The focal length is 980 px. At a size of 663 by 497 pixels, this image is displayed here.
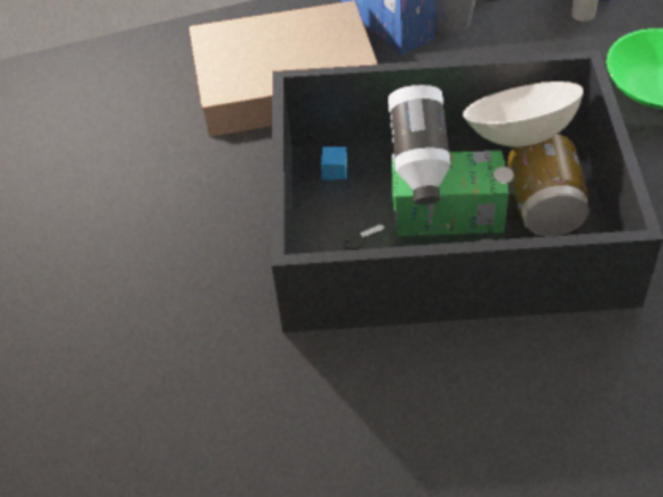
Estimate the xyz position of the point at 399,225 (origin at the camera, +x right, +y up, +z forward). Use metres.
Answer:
(0.080, 0.027, 1.141)

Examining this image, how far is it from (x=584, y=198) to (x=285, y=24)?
49.8cm

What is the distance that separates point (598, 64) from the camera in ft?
3.792

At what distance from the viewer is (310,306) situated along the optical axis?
1.048 metres

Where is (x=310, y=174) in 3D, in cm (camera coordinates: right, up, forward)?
(-2.6, 9.2, 122.8)

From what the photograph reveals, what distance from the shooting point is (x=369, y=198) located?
1.197 m

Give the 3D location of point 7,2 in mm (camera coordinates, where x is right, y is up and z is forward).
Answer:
(-878, 667, 2667)

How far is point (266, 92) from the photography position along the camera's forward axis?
125.4 centimetres

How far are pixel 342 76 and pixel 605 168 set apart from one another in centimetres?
33.2

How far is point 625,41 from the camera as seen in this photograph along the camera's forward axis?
1314 millimetres

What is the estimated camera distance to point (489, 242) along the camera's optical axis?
0.993 m

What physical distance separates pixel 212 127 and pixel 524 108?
1.317 ft

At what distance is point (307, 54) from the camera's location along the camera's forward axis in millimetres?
1298

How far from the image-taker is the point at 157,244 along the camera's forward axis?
117.5 cm

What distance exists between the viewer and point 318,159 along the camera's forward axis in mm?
1245
